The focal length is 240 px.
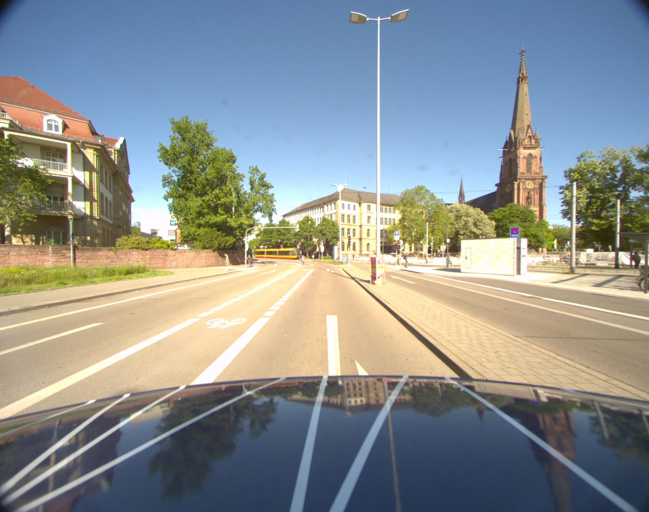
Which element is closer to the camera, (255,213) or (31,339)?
(31,339)

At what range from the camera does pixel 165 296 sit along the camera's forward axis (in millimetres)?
10729

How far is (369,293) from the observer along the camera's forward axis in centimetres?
925

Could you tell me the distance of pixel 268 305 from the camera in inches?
319

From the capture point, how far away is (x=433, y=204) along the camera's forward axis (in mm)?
61896

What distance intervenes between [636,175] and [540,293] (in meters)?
46.6

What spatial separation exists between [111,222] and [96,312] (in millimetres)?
41520

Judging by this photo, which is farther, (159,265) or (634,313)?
(159,265)

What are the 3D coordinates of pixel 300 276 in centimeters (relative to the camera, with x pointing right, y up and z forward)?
(-188, -159, 1890)

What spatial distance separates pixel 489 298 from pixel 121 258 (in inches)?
1141

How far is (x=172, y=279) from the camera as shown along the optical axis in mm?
16350

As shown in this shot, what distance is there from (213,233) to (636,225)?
199 ft

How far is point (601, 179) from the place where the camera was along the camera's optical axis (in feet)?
141

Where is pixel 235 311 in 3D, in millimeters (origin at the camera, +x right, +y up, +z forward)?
(-2739, -1720, 7347)

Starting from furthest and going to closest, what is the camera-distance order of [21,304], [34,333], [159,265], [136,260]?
[159,265] > [136,260] > [21,304] > [34,333]

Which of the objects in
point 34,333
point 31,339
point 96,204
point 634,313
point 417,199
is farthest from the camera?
point 417,199

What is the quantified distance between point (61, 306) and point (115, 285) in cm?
515

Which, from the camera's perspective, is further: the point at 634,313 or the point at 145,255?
the point at 145,255

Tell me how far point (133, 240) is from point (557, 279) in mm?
35868

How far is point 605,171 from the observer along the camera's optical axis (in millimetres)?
42115

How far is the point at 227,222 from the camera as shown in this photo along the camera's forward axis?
31.0m

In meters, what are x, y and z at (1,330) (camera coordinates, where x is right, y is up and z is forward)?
(-8.11, -1.87, 6.01)

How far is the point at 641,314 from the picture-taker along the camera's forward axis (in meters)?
6.76
